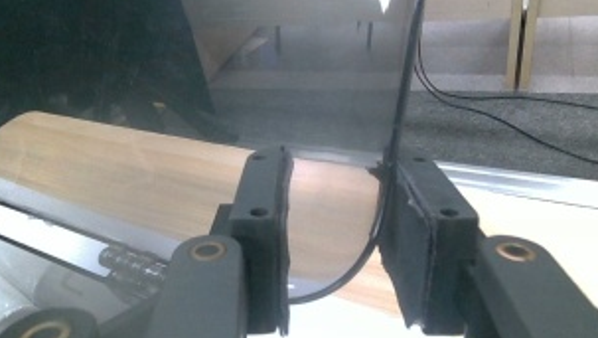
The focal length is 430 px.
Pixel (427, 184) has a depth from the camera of 0.085 m.
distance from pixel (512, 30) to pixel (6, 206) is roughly 1.294 m
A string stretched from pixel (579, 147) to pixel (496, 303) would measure 1.259 m.
